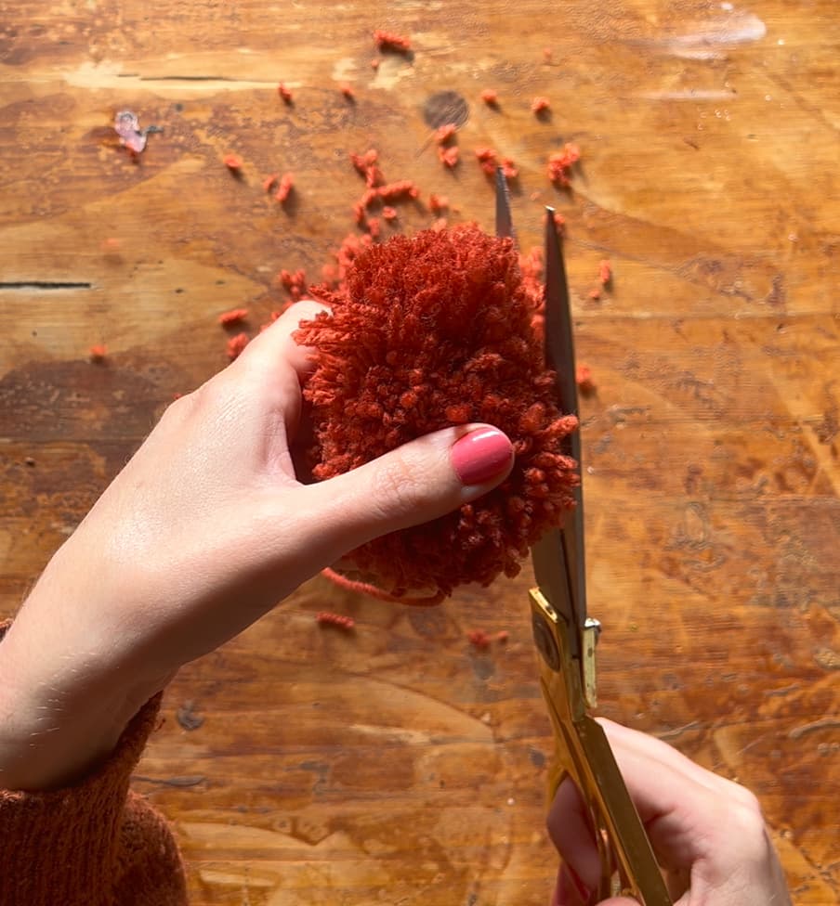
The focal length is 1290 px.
> Would a 27 millimetres slot accommodate the pom pom at <438, 379> widthwise? Answer yes or no.
no
> How long is the pom pom at <438, 379> in reality in mm?
89 millimetres
> Measure the scissor blade at <569, 538> for me, longest side. Report lengths in mm.
125 millimetres
